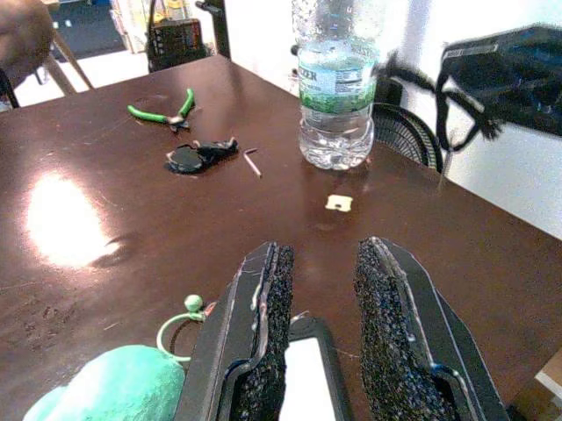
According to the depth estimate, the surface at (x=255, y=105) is 0.49 m from the camera.
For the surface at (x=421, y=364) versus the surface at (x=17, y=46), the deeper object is the surface at (x=17, y=46).
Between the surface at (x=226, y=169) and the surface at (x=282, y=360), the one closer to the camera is the surface at (x=282, y=360).
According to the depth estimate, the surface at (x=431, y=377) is 0.06 m from the camera.
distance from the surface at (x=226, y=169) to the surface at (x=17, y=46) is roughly 0.78 m
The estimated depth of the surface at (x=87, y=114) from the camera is 0.49 m.
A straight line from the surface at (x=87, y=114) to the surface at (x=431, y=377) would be 0.55 m long.
